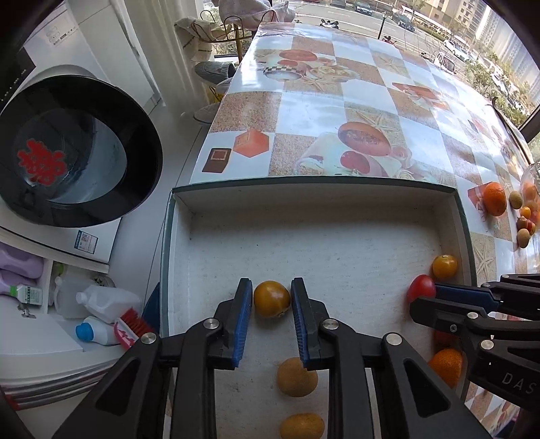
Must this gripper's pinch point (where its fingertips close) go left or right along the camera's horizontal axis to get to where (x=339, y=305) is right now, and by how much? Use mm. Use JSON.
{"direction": "right", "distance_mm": 43}

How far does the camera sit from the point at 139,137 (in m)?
0.306

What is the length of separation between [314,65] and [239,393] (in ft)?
1.126

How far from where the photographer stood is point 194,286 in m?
0.129

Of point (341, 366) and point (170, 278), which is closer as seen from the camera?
point (341, 366)

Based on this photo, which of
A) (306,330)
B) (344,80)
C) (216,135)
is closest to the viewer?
(306,330)

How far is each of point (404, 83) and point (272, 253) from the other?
30.4cm

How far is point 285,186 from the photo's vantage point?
0.119m

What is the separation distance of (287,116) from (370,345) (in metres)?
0.186

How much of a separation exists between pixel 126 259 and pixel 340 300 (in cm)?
84.6

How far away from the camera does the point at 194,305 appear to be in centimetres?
12.5

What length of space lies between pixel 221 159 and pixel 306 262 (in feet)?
0.343

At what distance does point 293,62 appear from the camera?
0.206m

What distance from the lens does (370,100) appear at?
18.2 cm

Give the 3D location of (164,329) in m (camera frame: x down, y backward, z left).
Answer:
(0.054, -0.093, 0.059)

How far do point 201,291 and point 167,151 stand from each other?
93.2 cm

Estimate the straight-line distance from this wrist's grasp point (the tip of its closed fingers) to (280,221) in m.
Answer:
0.042

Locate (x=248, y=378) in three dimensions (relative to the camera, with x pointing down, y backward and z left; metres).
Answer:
(0.095, -0.109, 0.015)

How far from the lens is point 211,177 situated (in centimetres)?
15.6

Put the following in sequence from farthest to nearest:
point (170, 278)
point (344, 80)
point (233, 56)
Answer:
1. point (233, 56)
2. point (344, 80)
3. point (170, 278)

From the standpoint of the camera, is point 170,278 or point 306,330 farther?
point 170,278

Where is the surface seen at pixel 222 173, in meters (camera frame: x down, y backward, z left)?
(-0.045, -0.156, 0.039)

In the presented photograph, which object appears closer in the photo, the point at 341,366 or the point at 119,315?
the point at 341,366

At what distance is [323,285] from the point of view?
4.99 inches

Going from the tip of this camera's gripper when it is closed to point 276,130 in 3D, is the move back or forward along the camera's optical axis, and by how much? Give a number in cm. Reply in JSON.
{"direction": "forward", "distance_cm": 3.7}

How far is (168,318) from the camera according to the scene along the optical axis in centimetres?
9.7

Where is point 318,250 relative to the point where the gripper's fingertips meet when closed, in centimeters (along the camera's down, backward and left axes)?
(-2.2, -0.3, -3.0)
